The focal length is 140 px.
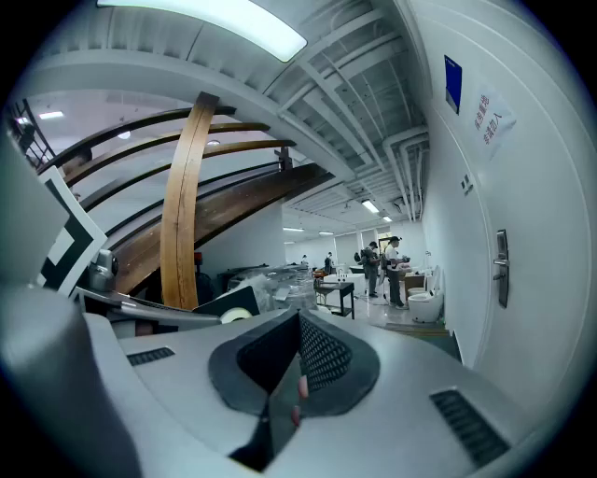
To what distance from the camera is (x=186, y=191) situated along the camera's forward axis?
1.785ft

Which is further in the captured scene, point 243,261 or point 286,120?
point 243,261

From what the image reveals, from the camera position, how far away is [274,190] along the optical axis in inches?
44.08

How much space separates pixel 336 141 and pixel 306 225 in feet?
10.00

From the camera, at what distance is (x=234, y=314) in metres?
0.16

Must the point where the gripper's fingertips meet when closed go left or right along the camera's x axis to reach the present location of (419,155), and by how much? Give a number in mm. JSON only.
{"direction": "right", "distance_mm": 1554}

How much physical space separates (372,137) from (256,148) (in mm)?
1492

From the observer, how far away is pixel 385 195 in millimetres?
3172

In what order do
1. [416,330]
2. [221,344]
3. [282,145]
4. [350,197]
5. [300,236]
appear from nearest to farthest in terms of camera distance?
1. [221,344]
2. [282,145]
3. [416,330]
4. [350,197]
5. [300,236]

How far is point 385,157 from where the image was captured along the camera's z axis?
1629 mm

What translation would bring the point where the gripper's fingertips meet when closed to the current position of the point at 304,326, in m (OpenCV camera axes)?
(0.012, 0.008, -0.015)

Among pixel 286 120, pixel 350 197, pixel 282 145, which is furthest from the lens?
pixel 350 197

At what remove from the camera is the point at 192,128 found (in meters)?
0.57

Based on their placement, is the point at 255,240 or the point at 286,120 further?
the point at 255,240

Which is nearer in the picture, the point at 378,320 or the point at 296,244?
the point at 378,320

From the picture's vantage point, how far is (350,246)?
5.01 meters

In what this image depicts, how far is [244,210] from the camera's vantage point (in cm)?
90.5

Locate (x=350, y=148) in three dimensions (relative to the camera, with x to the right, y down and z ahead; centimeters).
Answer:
(74.4, -131.0, 173.0)

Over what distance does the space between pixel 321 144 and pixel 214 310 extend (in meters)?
1.72

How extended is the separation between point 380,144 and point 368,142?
0.55 metres

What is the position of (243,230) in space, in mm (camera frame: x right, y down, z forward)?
(-875, -181, 2213)

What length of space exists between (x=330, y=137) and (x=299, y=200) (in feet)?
4.93

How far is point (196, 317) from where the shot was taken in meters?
0.09

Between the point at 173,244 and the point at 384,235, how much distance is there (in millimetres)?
5335

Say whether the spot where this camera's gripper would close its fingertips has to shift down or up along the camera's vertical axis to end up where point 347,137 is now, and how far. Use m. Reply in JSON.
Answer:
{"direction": "up", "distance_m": 1.115}

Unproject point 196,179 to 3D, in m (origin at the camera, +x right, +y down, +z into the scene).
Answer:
(-0.501, -0.305, 0.580)

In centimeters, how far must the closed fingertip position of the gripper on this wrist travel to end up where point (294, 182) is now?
135.4
